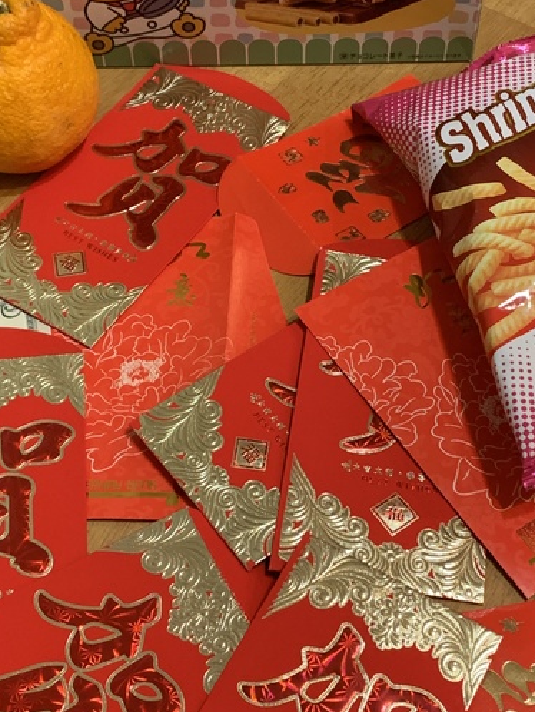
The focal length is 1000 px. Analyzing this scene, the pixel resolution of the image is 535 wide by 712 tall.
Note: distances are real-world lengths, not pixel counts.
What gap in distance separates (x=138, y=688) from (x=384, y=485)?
190mm

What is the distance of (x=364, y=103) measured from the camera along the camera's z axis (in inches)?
30.6

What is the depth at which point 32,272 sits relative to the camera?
73 centimetres

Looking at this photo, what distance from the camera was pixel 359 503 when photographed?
619 millimetres

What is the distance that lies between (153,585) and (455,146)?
363 millimetres

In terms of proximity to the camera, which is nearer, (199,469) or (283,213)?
(199,469)

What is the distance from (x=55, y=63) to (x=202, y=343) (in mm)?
220

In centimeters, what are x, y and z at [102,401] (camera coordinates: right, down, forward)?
(-11, 3, 67)

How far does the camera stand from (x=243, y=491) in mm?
623

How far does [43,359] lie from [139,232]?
12cm

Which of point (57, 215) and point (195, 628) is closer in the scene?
point (195, 628)

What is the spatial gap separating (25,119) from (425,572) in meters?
0.41

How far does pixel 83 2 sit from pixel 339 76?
0.22 meters

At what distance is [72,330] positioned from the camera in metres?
0.70

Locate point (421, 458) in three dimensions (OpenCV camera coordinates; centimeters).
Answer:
(10, 6, 64)

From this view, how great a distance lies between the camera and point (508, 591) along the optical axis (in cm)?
60

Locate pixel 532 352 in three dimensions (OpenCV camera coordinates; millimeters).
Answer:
(168, -2, 630)

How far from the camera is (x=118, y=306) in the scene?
0.71 metres

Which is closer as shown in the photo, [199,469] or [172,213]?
[199,469]

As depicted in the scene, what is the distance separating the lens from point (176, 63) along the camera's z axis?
33.5 inches

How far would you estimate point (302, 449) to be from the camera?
0.63 meters
